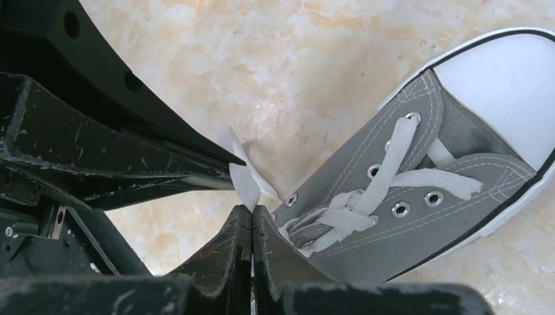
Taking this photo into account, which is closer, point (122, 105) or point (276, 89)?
point (122, 105)

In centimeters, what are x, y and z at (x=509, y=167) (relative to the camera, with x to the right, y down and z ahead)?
(11.0, 0.5, 16.5)

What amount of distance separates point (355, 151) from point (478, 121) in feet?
0.20

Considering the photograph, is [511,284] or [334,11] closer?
[511,284]

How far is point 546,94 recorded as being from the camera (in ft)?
0.53

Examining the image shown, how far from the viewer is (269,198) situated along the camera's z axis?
9.72 inches

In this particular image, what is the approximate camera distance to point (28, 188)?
113 millimetres

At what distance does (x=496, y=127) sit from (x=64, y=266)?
0.36m

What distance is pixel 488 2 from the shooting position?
214 millimetres

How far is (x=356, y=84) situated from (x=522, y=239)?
0.13m

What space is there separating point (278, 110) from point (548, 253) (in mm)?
183

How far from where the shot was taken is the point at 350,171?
0.619 feet

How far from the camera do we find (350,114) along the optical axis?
23.5cm

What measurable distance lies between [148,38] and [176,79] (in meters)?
0.06

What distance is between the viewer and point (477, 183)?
157 mm

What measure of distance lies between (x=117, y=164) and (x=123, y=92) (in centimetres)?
2.7

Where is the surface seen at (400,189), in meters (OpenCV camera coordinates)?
(0.059, 0.015, 0.165)

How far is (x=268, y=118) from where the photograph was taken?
0.840ft

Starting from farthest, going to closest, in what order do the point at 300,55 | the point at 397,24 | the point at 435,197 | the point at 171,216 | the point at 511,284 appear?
the point at 171,216 → the point at 300,55 → the point at 397,24 → the point at 511,284 → the point at 435,197

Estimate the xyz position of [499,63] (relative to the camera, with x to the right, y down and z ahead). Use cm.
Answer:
(10.8, -4.6, 16.9)

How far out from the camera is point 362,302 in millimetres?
32

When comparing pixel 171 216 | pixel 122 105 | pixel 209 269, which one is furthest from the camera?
pixel 171 216

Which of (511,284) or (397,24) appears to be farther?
(397,24)
